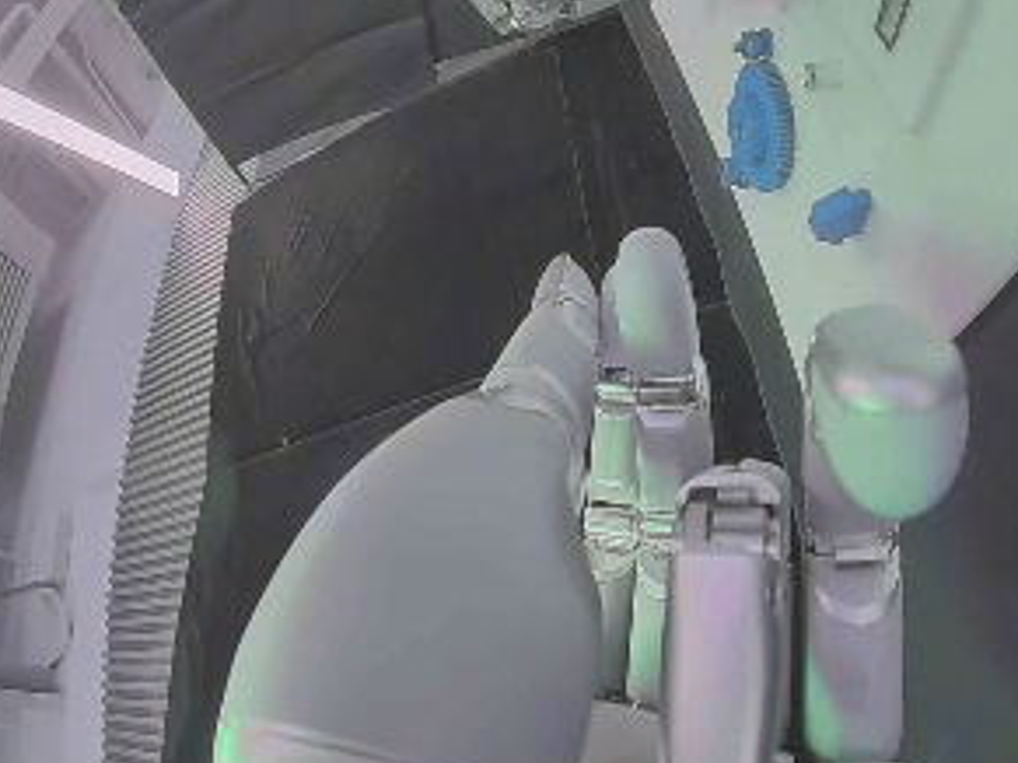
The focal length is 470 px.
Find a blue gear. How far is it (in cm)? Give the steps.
Pixel: (760, 113)
Edges: (758, 187), (765, 64)
Apparent span = √((765 − 758)² + (187 − 64)²) = 123 px
True span ≈ 5.6 cm
Distance = focal length × true span / apparent span = 470 × 5.6 / 123 = 21.4 cm
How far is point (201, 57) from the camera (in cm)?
100.5
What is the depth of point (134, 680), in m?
1.00
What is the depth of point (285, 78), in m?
1.12
